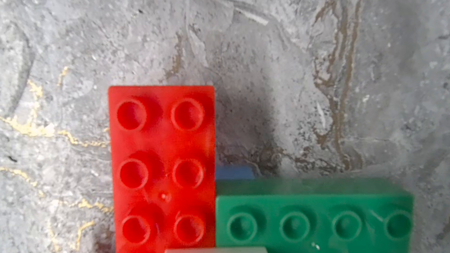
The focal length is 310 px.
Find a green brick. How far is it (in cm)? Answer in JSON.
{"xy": [331, 226], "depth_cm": 9.5}
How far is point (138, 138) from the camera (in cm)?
9.4
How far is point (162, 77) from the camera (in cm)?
11.4
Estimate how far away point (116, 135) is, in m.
0.09
